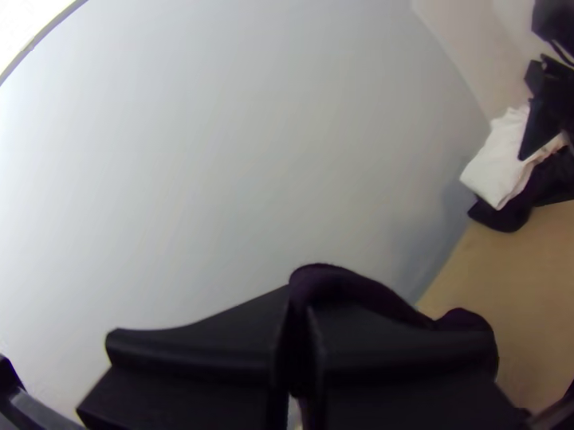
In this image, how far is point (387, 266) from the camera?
2.245 ft

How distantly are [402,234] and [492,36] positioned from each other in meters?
1.070

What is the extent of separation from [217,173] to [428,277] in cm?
64.5

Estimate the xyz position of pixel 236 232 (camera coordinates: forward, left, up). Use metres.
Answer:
(0.587, 0.109, -0.039)

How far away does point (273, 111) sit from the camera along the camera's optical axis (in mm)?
595

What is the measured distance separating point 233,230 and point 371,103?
0.475m

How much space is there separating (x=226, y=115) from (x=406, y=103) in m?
0.498

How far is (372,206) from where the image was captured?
668mm

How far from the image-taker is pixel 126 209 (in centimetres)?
52.3

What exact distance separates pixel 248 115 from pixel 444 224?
63.0 cm

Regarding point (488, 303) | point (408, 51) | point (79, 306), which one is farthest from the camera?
point (408, 51)

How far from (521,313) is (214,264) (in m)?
0.639

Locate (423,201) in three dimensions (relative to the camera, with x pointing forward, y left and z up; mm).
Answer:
(710, -385, 39)

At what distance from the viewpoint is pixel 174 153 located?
54.5 centimetres

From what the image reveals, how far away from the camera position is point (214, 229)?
1.888 ft

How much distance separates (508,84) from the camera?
84.1 cm

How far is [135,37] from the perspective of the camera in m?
0.487

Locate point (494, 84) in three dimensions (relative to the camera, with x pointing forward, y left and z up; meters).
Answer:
(0.811, -0.863, 0.555)

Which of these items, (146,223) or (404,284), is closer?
(146,223)

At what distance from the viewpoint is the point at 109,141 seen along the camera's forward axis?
0.502 metres

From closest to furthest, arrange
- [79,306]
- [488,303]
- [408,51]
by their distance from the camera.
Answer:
[488,303]
[79,306]
[408,51]

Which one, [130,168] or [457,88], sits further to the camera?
[457,88]
